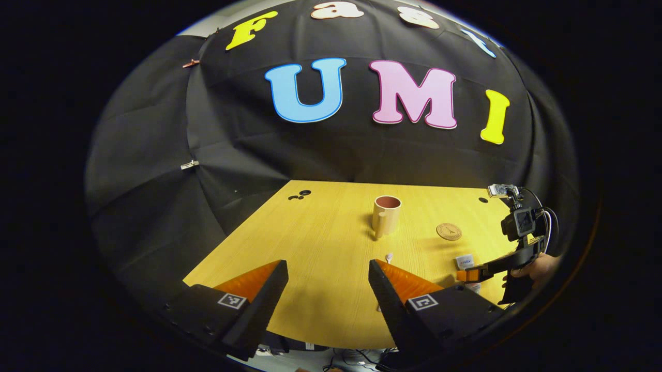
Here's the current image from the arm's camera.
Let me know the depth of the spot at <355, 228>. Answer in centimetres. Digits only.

47.2

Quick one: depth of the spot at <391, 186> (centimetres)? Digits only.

71.1

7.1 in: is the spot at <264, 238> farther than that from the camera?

yep

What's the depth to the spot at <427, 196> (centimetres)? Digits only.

60.4

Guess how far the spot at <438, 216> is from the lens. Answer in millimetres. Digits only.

477

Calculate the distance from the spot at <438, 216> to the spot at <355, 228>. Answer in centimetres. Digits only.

30.2

